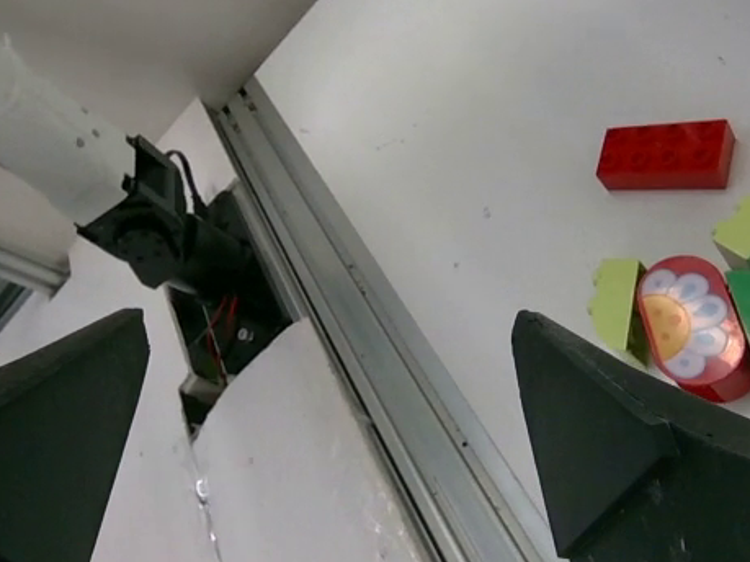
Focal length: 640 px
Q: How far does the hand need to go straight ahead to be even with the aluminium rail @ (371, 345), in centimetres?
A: 15.2 cm
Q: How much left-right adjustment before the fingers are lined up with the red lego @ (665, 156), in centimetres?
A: Right 17.0 cm
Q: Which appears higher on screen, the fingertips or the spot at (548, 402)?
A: The fingertips
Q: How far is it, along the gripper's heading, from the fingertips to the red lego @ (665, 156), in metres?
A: 0.172 m
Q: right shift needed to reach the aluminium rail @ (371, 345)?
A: Yep
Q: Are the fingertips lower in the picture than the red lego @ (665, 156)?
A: Yep
